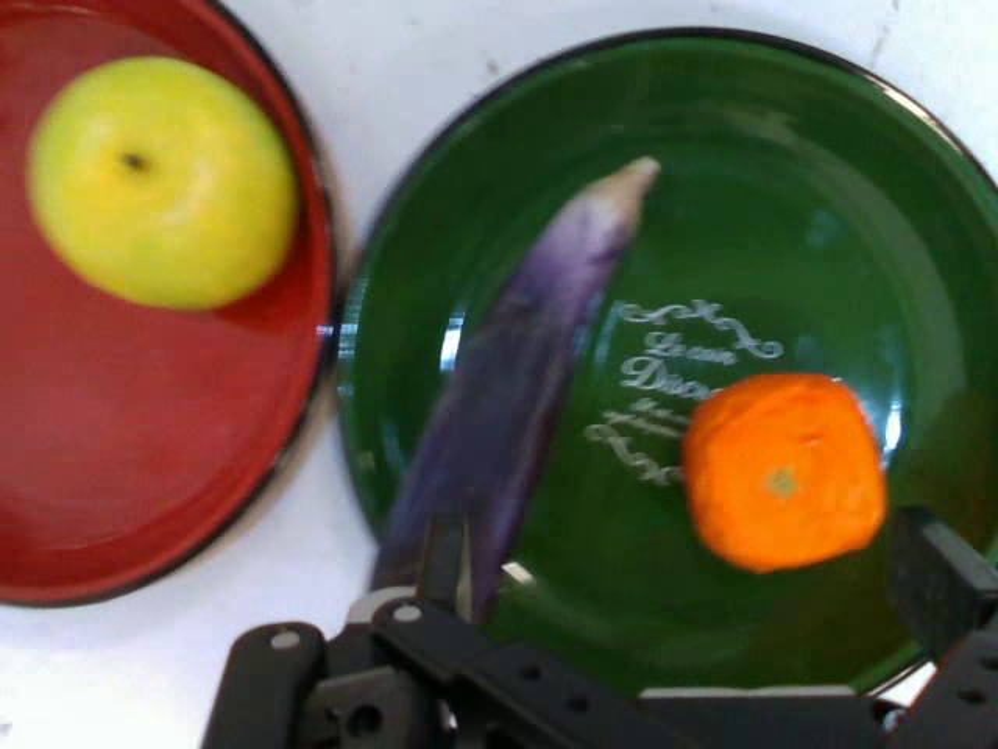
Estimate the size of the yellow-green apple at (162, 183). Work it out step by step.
Real size: about 8.3 cm
Edge pixels: (162, 56), (162, 306)
Size in pixels = 306 - 56 = 250 px
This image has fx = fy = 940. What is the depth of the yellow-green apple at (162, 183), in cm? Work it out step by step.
Depth = focal length * real size / size in pixels = 940 * 8.3 / 250 = 31.2 cm
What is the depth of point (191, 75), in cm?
31.5
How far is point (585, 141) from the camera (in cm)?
33.0
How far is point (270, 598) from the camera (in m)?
0.363
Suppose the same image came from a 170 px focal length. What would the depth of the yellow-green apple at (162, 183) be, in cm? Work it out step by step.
Depth = focal length * real size / size in pixels = 170 * 8.3 / 250 = 5.6 cm
